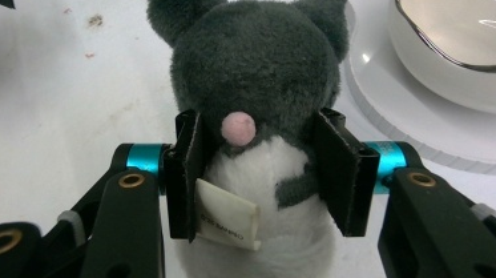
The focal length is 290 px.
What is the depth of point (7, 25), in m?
0.36
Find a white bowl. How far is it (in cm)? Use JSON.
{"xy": [458, 20], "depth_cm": 22.2}
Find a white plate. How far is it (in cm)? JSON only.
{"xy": [411, 123], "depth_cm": 19.7}
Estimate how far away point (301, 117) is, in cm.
8.8
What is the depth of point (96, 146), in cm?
24.5
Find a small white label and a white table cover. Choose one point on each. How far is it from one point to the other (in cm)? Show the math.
Small white label: pixel (228, 222), depth ≈ 7.6 cm
White table cover: pixel (45, 93), depth ≈ 28.9 cm
Gap across the image ≈ 19.0 cm
Depth gap = 28.9 − 7.6 = 21.3 cm
Total distance = √(gap across the image² + depth gap²) = √(19.0² + 21.3²) = 28.5 cm
